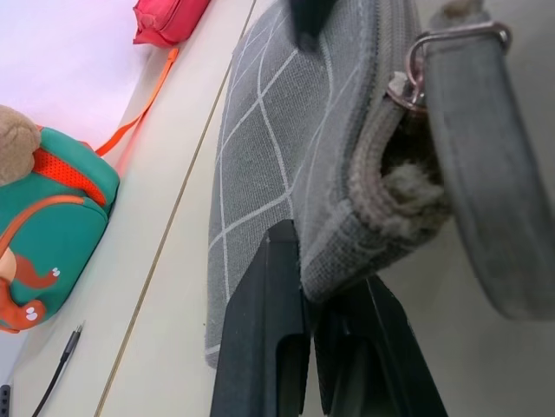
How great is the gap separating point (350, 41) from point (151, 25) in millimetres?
508

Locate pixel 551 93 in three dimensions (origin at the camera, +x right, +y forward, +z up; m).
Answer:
(0.078, 0.096, 0.033)

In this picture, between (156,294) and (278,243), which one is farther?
(156,294)

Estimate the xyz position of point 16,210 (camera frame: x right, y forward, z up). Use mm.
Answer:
(-274, 356, 0)

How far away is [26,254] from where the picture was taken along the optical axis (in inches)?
14.64

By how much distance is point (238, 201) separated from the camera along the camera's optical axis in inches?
4.94

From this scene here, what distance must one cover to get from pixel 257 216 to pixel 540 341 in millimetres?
82

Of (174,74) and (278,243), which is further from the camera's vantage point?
(174,74)

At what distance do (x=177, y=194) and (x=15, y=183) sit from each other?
0.687 feet

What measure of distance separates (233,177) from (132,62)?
0.587 m

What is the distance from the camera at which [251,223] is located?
0.116m

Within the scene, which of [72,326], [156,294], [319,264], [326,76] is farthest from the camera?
[72,326]

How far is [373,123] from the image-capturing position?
6.0 cm

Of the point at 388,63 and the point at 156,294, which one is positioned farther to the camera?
the point at 156,294

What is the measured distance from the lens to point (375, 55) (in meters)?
0.064

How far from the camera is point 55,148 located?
1.182 feet

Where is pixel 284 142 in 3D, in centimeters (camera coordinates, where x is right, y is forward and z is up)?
(0.3, 11.4, 2.3)

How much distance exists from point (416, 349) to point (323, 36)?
8.3 cm

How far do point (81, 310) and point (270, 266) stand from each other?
0.351 m

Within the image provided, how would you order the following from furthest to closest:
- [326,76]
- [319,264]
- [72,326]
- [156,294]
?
[72,326] > [156,294] > [326,76] > [319,264]

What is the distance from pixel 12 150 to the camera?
0.334 meters

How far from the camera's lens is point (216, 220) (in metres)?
0.137

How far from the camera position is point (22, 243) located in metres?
0.367
